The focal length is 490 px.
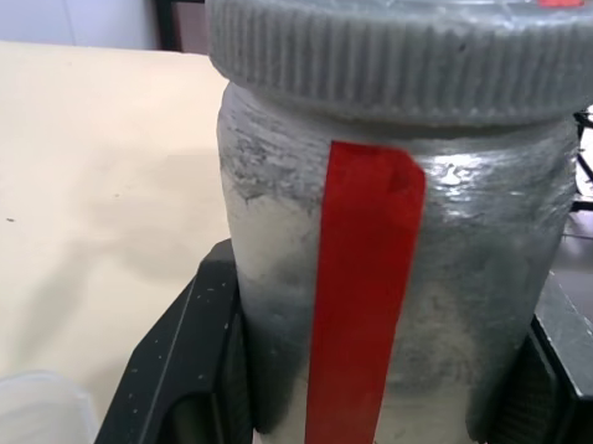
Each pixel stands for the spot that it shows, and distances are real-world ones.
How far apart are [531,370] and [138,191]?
0.402 meters

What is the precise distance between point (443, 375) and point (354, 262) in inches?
0.78

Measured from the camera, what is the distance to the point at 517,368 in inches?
2.60

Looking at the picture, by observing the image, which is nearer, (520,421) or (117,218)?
(520,421)

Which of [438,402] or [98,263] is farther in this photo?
[98,263]

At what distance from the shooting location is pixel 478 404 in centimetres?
6.7

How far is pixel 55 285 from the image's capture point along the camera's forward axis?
33.0 cm

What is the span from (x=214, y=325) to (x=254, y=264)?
0.036ft

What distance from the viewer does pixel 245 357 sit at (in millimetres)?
72

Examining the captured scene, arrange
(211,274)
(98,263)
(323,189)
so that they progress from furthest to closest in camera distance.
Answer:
(98,263) → (211,274) → (323,189)

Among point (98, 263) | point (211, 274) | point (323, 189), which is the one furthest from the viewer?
point (98, 263)

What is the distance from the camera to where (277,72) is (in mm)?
53

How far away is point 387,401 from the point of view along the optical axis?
0.204 ft

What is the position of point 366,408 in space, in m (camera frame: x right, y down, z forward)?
(0.009, 0.024, 0.063)

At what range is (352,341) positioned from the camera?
59 millimetres

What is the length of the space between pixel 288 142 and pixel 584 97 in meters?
0.034

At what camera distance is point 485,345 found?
6.0cm

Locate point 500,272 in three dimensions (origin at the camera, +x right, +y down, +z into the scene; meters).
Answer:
(0.024, 0.006, 0.056)

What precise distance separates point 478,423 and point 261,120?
5.3cm

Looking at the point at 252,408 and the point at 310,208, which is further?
the point at 252,408

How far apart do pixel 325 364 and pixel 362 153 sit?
1.06 inches

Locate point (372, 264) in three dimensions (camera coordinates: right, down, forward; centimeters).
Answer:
(0.9, 0.5, 5.5)

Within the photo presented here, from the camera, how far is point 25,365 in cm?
27.4
